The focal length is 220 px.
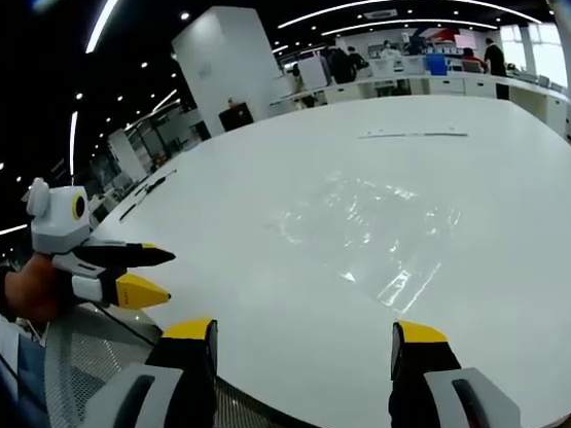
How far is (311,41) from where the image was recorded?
4.08 m

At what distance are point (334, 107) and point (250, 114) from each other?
1693 millimetres

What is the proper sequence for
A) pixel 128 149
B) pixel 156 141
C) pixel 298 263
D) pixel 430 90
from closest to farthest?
pixel 298 263
pixel 430 90
pixel 128 149
pixel 156 141

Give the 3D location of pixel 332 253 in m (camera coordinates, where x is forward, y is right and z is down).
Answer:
(0.254, 0.057, 0.048)

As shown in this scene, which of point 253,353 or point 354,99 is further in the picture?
point 354,99

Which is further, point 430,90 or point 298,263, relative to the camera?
point 430,90

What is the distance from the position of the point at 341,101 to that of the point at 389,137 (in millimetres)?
1936

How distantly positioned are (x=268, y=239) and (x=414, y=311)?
22.3 centimetres

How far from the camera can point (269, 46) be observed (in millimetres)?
2440

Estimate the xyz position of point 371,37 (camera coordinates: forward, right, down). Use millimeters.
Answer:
(3787, 2058, -4502)

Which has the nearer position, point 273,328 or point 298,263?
point 273,328

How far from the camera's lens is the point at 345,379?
135 mm

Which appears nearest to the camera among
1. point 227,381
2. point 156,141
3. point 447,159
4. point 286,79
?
point 227,381

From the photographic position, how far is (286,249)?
0.951 ft

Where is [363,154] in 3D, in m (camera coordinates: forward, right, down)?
(0.438, 0.169, -0.130)

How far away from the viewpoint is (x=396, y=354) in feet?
0.24

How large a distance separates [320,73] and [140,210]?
222.1 centimetres

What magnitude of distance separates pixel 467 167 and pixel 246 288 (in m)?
0.41

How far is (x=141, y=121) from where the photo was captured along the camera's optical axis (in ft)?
14.22

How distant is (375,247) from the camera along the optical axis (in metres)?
0.24

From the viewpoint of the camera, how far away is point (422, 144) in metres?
0.39

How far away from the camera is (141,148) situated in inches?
177.28

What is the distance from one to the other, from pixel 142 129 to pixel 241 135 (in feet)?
16.58
